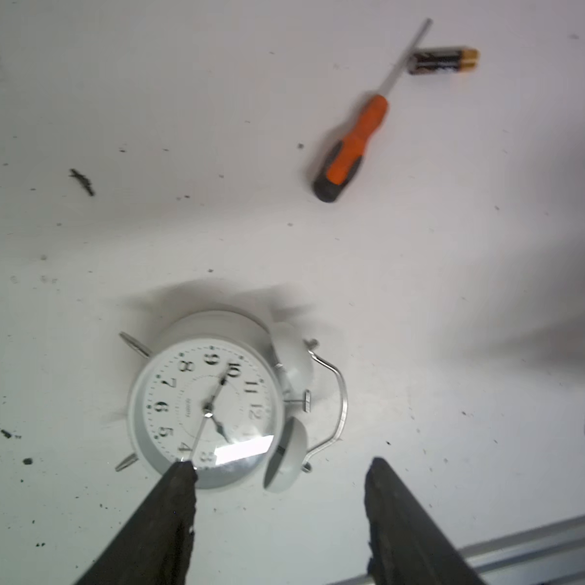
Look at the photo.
Input: Fingertips: closer than 20 cm to the battery?
A) No B) Yes
Output: A
